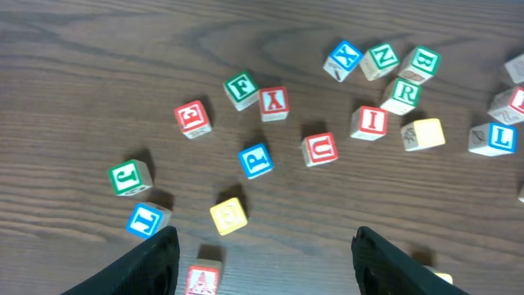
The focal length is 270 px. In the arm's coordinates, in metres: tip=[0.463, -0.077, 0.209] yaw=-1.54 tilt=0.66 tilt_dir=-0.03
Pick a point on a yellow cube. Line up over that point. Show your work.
Yellow cube: pixel (230, 220)
Going straight down, the gripper lands at: (253, 216)
Offset right in the picture ≈ -0.024 m
Offset up in the picture ≈ -0.003 m
Picture right, in the arm's axes = (cos(yaw), sin(yaw)) = (cos(-1.54), sin(-1.54)) = (0.031, -1.000)
Picture up, in the arm's axes = (-sin(yaw), cos(yaw)) = (1.000, 0.031)
Move = offset right * picture right + offset up * picture up = -0.024 * (0.031, -1.000) + (-0.003) * (1.000, 0.031) = (-0.004, 0.024) m
Target = tip + move = (0.463, -0.077) + (-0.004, 0.024) = (0.459, -0.053) m
Length of the move = sqrt((-0.004)^2 + 0.024^2) = 0.024 m
Lined up before the move (within 0.02 m)? 0.024 >= 0.02, so no
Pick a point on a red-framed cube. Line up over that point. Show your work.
Red-framed cube: pixel (190, 113)
Going straight down, the gripper lands at: (253, 216)
Offset right in the picture ≈ -0.072 m
Offset up in the picture ≈ 0.110 m
Picture right, in the arm's axes = (cos(yaw), sin(yaw)) = (cos(-1.54), sin(-1.54)) = (0.031, -1.000)
Picture up, in the arm's axes = (-sin(yaw), cos(yaw)) = (1.000, 0.031)
Move = offset right * picture right + offset up * picture up = -0.072 * (0.031, -1.000) + 0.110 * (1.000, 0.031) = (0.108, 0.075) m
Target = tip + move = (0.463, -0.077) + (0.108, 0.075) = (0.571, -0.002) m
Length of the move = sqrt(0.108^2 + 0.075^2) = 0.131 m
Lined up before the move (within 0.02 m)? 0.131 >= 0.02, so no
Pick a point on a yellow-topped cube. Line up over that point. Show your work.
Yellow-topped cube: pixel (422, 134)
Going straight down, the gripper lands at: (253, 216)
Offset right in the picture ≈ 0.186 m
Offset up in the picture ≈ 0.090 m
Picture right, in the arm's axes = (cos(yaw), sin(yaw)) = (cos(-1.54), sin(-1.54)) = (0.031, -1.000)
Picture up, in the arm's axes = (-sin(yaw), cos(yaw)) = (1.000, 0.031)
Move = offset right * picture right + offset up * picture up = 0.186 * (0.031, -1.000) + 0.090 * (1.000, 0.031) = (0.096, -0.183) m
Target = tip + move = (0.463, -0.077) + (0.096, -0.183) = (0.559, -0.260) m
Length of the move = sqrt(0.096^2 + (-0.183)^2) = 0.207 m
Lined up before the move (within 0.02 m)? 0.207 >= 0.02, so no
